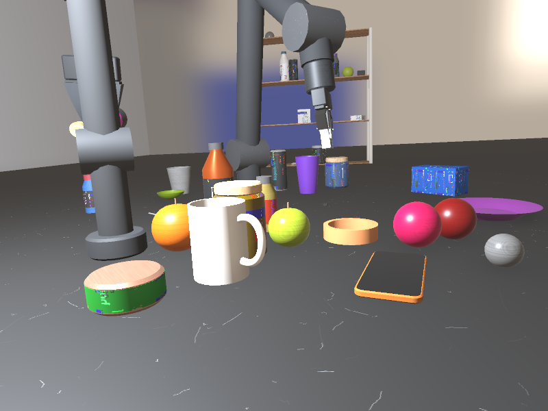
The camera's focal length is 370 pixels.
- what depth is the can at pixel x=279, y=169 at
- 47.7 in
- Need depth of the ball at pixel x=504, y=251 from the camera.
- 17.8 in
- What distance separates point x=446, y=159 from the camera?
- 85.9 in
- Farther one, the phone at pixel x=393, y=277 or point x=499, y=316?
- the phone at pixel x=393, y=277
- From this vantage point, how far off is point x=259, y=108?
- 40.6 in
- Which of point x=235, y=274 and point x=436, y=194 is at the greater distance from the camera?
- point x=436, y=194
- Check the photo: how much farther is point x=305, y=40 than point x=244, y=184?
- 8.1 in
